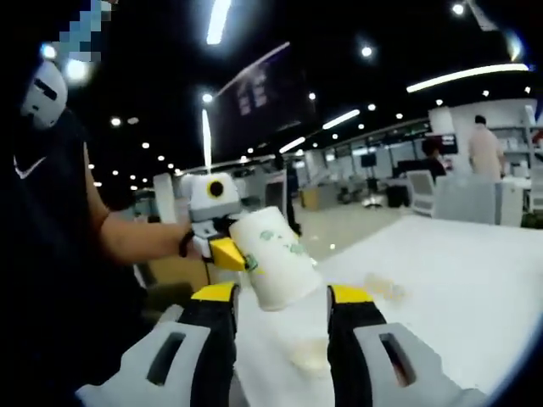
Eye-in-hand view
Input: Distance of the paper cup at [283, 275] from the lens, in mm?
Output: 136 millimetres.
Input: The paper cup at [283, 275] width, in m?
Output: 0.052 metres.
